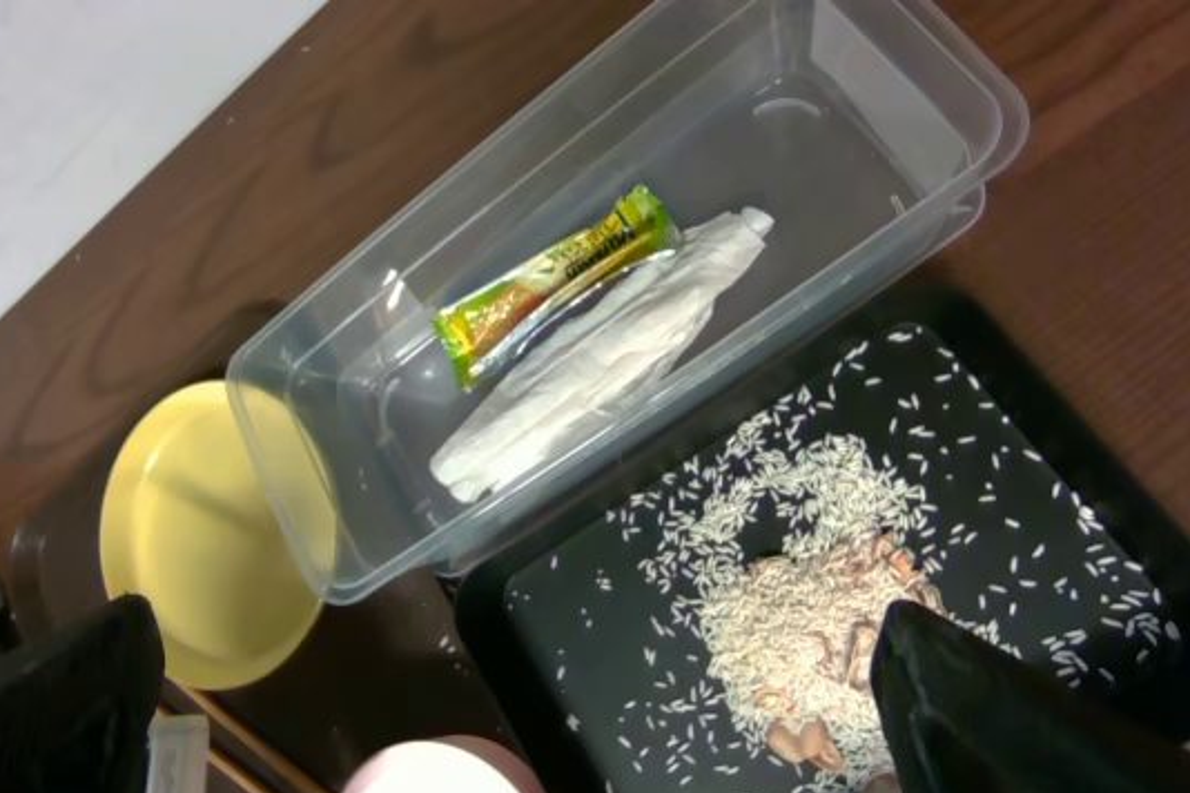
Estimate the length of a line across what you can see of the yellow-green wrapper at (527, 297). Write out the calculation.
True span ≈ 13.2 cm
Opposite edges: (448, 354), (661, 203)
Apparent span = sqrt((661 - 448)^2 + (354 - 203)^2) = 261 px
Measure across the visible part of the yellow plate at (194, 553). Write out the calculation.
True span ≈ 18.0 cm
Opposite edges: (138, 426), (251, 681)
Apparent span = sqrt((251 - 138)^2 + (681 - 426)^2) = 279 px
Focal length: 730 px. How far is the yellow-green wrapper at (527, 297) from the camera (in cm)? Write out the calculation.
Depth = focal length * true span / apparent span = 730 * 13.2 / 261 = 36.9 cm
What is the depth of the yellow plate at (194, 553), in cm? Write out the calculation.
Depth = focal length * true span / apparent span = 730 * 18.0 / 279 = 47.1 cm
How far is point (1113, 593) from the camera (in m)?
0.285
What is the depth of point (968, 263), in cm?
31.8
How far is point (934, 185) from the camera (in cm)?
31.2
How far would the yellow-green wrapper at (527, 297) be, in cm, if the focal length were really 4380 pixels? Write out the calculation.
Depth = focal length * true span / apparent span = 4380 * 13.2 / 261 = 221.5 cm
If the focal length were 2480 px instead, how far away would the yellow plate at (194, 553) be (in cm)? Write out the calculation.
Depth = focal length * true span / apparent span = 2480 * 18.0 / 279 = 160.0 cm
